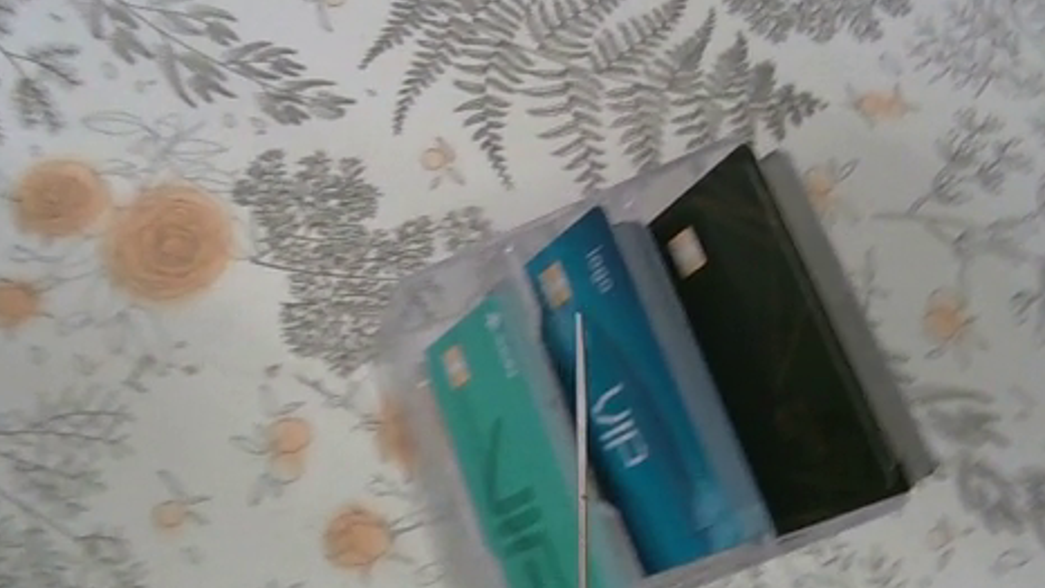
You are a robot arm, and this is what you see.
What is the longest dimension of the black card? 88 mm
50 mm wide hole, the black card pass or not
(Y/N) Y
